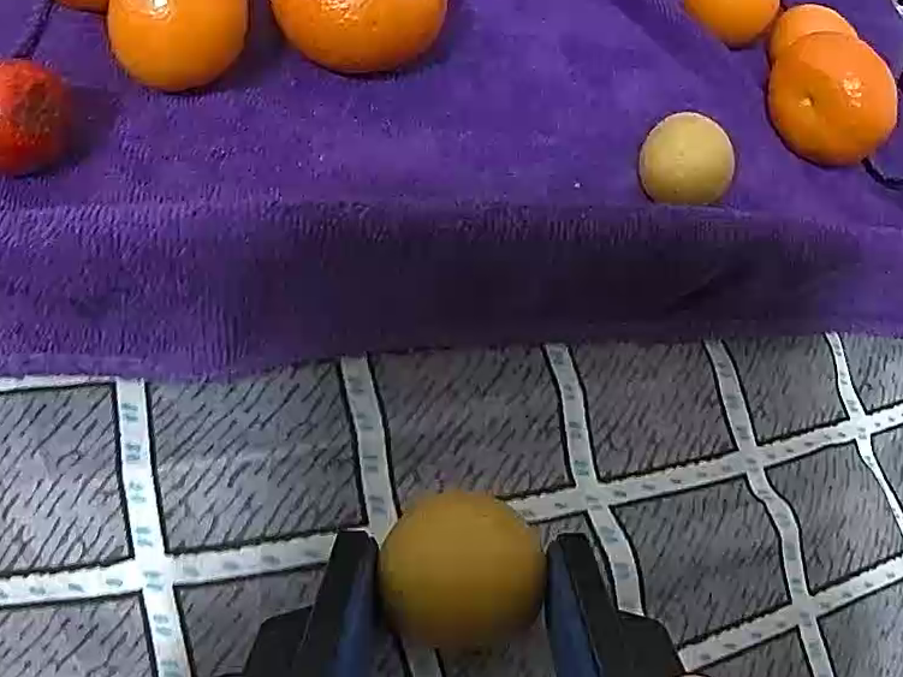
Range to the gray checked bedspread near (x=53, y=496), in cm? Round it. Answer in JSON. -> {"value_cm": 11}
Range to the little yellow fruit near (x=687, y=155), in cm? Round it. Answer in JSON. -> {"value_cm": 16}
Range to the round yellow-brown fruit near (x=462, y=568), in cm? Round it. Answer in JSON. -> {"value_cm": 11}
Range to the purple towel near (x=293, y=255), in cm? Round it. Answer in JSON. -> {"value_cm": 11}
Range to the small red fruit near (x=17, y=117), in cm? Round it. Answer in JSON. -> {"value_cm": 12}
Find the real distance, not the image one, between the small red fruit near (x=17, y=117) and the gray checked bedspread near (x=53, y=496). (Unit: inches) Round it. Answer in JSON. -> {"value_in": 3}
